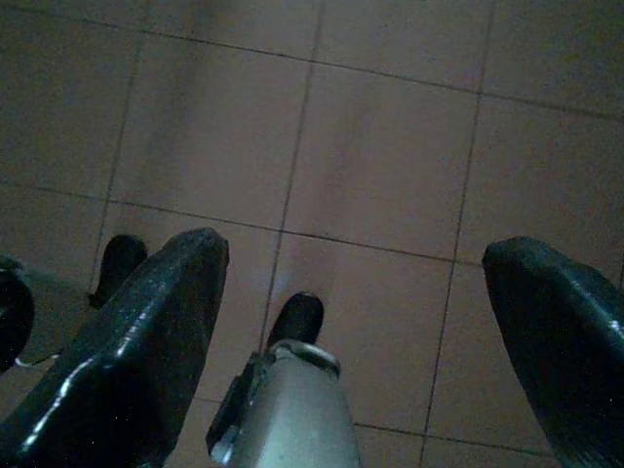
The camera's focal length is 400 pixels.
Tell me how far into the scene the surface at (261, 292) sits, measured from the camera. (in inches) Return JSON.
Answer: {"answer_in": 25.6}
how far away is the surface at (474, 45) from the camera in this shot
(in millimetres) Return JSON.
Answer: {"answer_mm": 694}
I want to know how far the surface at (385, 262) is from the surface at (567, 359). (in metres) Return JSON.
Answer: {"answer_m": 0.602}
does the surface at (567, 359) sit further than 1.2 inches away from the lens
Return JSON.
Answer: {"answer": true}
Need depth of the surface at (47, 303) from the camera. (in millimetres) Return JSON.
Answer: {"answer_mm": 387}
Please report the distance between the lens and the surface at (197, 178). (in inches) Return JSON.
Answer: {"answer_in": 25.9}
